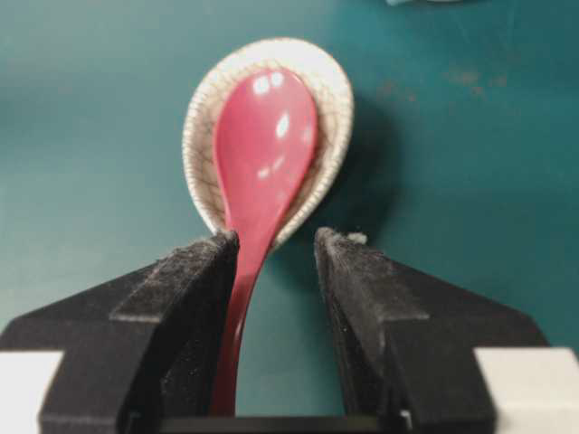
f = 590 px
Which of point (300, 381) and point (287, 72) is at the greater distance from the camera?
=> point (287, 72)
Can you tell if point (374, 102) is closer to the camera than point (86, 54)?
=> yes
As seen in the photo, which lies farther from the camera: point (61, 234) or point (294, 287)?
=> point (61, 234)
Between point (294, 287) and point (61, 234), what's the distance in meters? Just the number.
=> 0.104
